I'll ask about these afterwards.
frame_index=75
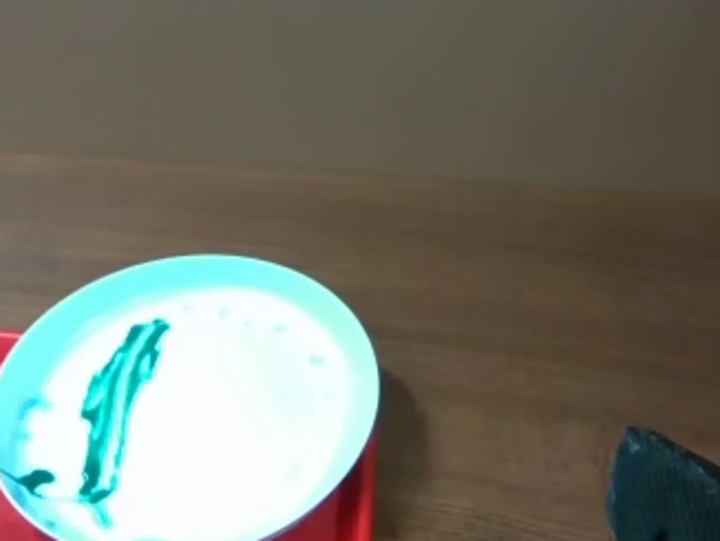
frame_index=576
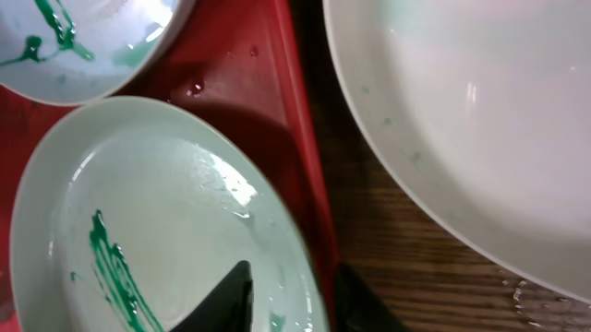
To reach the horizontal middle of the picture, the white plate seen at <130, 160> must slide right.
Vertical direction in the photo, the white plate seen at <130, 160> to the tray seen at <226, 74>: up.
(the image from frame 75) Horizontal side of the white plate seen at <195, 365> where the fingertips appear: right
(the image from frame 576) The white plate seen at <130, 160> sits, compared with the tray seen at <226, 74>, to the left in the photo.
